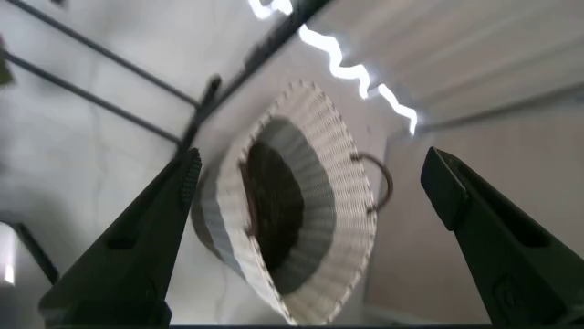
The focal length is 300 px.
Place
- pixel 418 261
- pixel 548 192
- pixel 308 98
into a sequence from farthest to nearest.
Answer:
pixel 418 261 > pixel 548 192 > pixel 308 98

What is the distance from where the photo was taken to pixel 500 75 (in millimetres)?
1162

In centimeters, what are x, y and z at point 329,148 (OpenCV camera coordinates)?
(10.9, -4.1, 77.4)

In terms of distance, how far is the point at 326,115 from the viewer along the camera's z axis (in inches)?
28.75

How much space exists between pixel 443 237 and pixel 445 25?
778mm

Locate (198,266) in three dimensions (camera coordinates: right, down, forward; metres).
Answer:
(-0.281, 0.321, 0.919)

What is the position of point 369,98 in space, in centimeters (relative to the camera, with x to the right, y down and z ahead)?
(39.9, -32.3, 144.8)

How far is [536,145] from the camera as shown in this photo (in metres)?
0.99

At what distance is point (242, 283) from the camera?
3.228 feet

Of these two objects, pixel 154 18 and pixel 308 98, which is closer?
pixel 308 98

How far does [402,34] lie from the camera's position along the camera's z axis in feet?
3.76

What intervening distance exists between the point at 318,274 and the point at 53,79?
0.89m

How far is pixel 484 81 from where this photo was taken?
47.92 inches

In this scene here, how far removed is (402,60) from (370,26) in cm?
21.1

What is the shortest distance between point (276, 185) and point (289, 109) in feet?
1.05

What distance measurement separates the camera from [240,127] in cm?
106.5

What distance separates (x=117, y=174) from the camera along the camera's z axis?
0.84 meters

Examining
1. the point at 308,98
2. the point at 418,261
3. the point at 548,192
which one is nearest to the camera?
the point at 308,98

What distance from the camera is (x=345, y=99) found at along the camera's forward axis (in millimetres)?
1363

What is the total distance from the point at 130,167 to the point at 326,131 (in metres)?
0.58

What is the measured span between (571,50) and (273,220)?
46.21 inches
